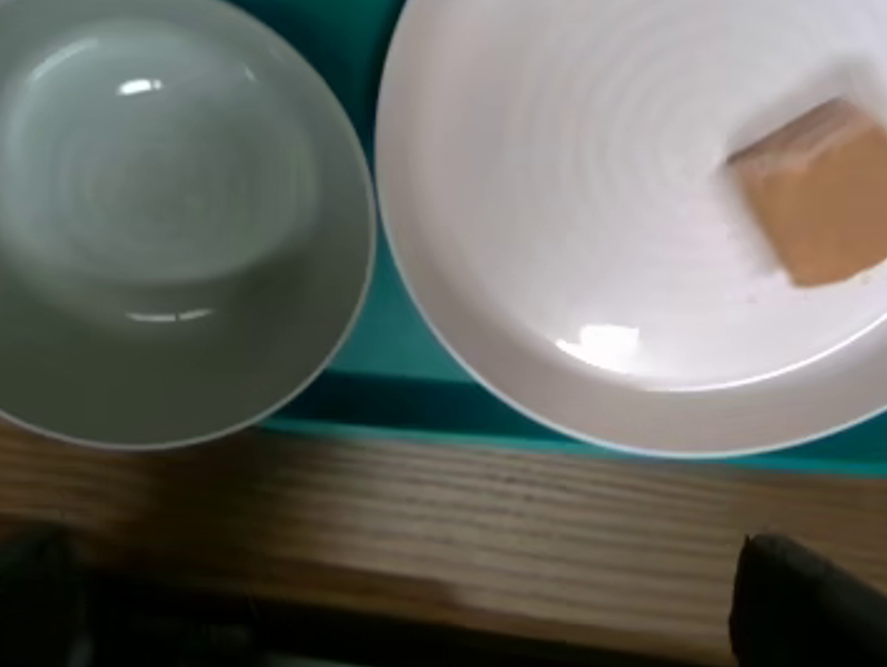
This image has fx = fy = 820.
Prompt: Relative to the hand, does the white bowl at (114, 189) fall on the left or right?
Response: left

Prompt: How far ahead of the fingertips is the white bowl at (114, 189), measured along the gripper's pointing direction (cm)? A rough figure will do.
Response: 15 cm

